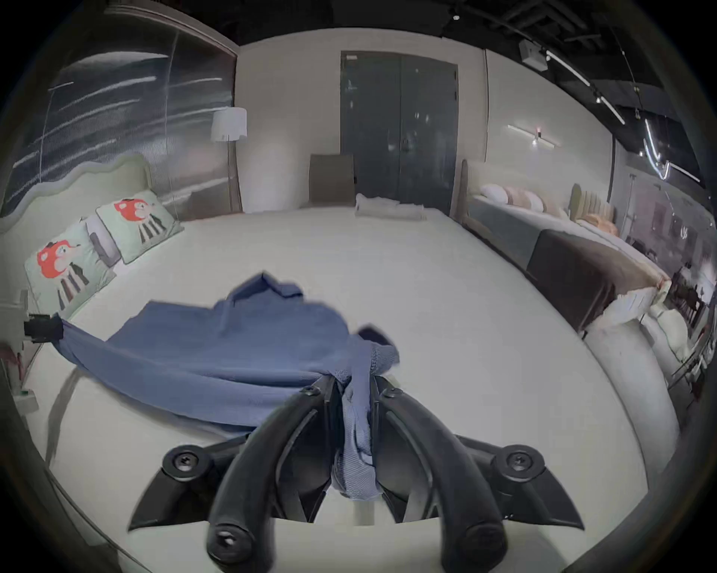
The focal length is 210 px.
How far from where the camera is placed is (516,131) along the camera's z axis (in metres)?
1.850

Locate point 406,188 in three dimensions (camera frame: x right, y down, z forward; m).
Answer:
(0.604, -1.250, 2.455)

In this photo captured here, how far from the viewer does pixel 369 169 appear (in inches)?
91.21

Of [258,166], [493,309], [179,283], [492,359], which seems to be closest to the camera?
[492,359]

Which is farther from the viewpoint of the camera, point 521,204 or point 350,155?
point 521,204

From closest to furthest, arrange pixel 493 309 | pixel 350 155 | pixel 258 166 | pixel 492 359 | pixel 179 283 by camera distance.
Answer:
pixel 492 359, pixel 493 309, pixel 179 283, pixel 350 155, pixel 258 166

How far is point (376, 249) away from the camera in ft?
1.862

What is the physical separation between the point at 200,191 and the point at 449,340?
2.469 meters

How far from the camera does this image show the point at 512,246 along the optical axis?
1.499 m

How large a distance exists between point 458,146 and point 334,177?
1.783 m

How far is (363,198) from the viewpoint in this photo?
887 millimetres

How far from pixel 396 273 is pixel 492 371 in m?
0.280

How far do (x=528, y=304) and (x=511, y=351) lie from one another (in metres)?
0.177

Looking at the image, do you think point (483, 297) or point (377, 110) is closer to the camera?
point (483, 297)

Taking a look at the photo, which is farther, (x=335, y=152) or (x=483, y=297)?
(x=335, y=152)

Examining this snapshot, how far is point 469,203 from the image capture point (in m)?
2.257

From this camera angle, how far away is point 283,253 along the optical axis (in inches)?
21.79

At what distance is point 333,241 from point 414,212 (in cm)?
43.2

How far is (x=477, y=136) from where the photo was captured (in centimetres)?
200.6

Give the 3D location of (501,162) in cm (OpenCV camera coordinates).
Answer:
(194.1, -170.2, 213.1)

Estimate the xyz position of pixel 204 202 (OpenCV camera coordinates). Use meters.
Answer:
(-1.627, -0.905, 1.734)

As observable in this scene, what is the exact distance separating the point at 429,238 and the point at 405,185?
212.8cm

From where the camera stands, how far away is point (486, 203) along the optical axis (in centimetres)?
191.0
